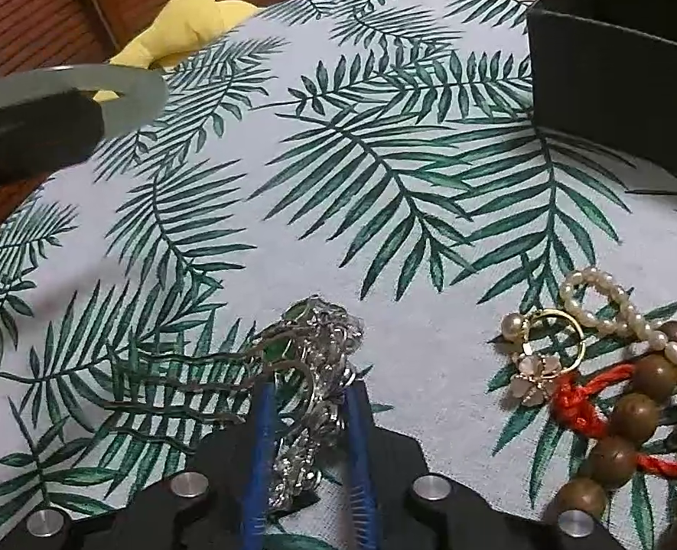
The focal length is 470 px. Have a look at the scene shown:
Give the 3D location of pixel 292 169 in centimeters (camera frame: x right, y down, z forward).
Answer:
(-2.1, -4.9, 21.6)

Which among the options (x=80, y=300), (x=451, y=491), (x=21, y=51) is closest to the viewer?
(x=451, y=491)

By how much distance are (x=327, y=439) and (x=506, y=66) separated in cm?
21.5

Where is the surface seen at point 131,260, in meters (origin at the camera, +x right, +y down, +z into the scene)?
(-0.097, -0.007, 0.207)

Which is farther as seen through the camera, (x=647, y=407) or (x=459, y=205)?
(x=459, y=205)

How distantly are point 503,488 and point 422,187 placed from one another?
120mm

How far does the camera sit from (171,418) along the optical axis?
0.482ft

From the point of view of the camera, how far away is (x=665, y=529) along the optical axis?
0.283 feet

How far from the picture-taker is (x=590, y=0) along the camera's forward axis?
0.664ft

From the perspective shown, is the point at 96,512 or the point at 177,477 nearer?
the point at 177,477

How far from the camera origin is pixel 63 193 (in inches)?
10.81

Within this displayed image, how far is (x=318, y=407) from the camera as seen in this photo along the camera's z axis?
132 mm

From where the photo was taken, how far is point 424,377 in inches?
5.33

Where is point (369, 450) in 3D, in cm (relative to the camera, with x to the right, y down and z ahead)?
(0.7, 3.6, 9.3)

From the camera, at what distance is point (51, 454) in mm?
147

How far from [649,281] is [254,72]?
27.7 centimetres

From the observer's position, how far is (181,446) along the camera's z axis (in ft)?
0.46

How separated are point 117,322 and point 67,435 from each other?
0.174 ft

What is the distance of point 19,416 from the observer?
16.3 centimetres

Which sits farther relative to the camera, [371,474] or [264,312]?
[264,312]

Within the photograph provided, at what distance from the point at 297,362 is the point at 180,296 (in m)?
0.07

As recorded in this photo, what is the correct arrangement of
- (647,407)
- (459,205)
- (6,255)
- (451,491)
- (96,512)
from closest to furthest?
(451,491) < (647,407) < (96,512) < (459,205) < (6,255)

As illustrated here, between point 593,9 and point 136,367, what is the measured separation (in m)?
0.30
